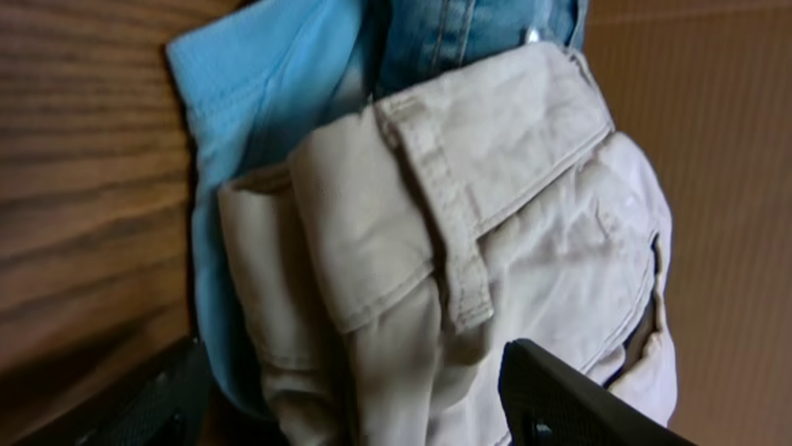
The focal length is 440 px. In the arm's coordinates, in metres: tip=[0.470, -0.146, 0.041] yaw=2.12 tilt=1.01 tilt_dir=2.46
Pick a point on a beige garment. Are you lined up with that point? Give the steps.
Beige garment: at (453, 230)
Where the gripper would land if lowered vertically: (352, 361)
Gap right in the image ≈ 0.014 m
Gap up in the image ≈ 0.027 m
Image right, in the arm's axes = (cos(yaw), sin(yaw)) = (cos(2.12), sin(2.12)) = (-0.522, 0.853)
Image up, in the arm's axes = (-sin(yaw), cos(yaw)) = (-0.853, -0.522)
Move = gap right · image right + gap up · image up = 0.014 · (-0.522, 0.853) + 0.027 · (-0.853, -0.522) = (-0.030, -0.002) m
Target = tip + move = (0.470, -0.146) + (-0.030, -0.002) = (0.440, -0.148) m
Length of the move = √((-0.030)² + (-0.002)²) = 0.030 m
Lined up (within 0.02 m)? 0.030 ≥ 0.02, so no
